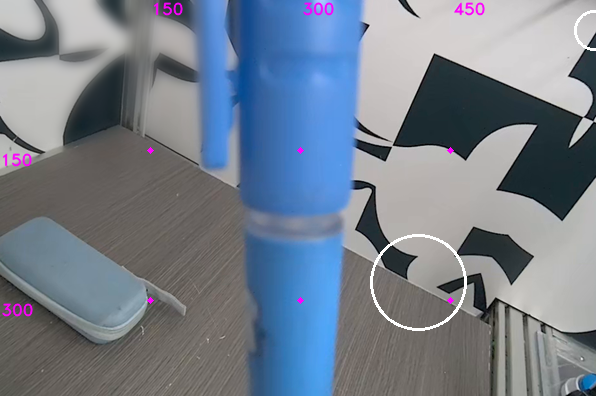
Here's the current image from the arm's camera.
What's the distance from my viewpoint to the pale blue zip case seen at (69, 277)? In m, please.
~0.453 meters

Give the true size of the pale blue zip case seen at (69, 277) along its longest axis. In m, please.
~0.179 meters

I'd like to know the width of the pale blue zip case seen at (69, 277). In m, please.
~0.080 meters

